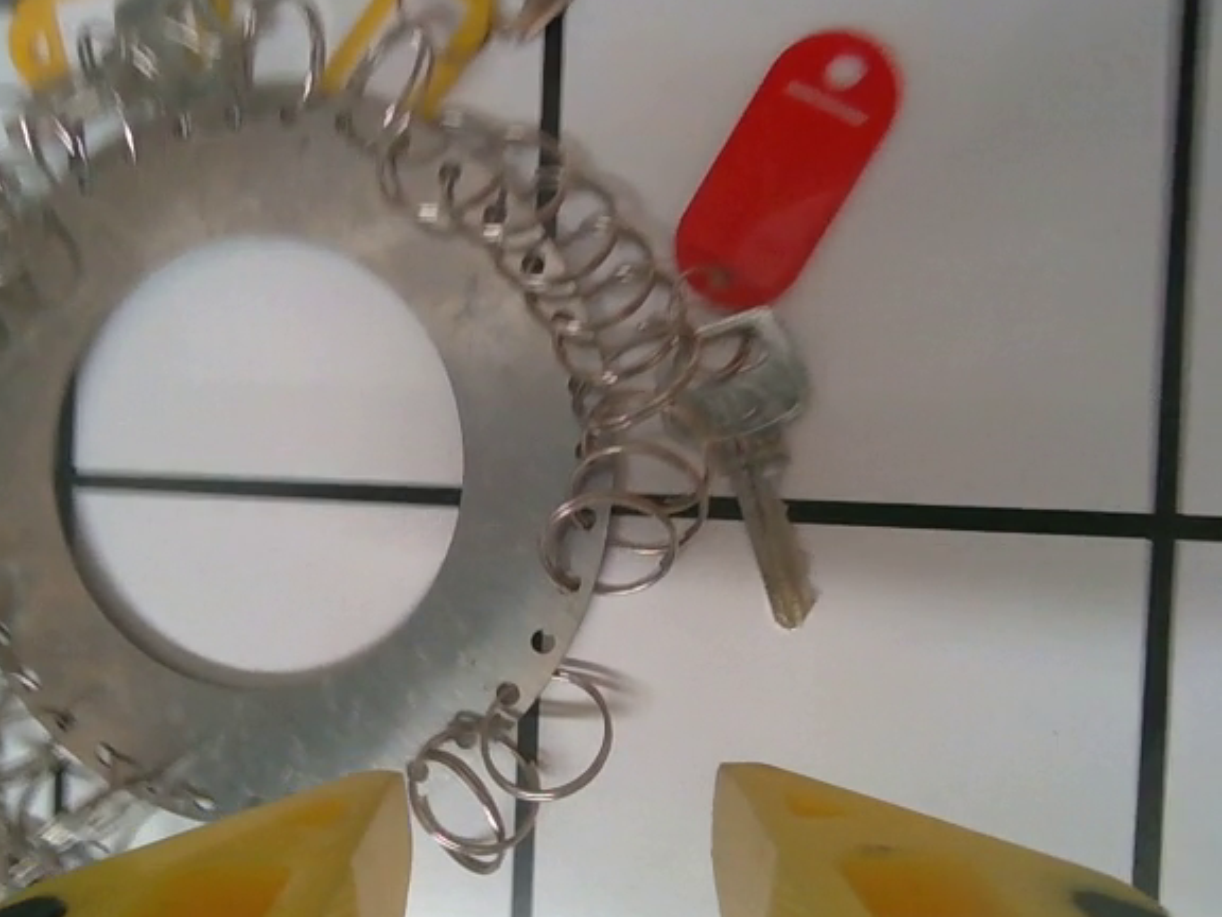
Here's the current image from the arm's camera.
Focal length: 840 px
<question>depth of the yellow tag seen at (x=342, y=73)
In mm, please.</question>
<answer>158 mm.</answer>
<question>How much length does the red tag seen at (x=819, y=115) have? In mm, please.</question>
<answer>48 mm.</answer>
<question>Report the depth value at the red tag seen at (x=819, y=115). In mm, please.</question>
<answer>137 mm.</answer>
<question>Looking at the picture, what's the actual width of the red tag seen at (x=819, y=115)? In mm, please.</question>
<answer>22 mm.</answer>
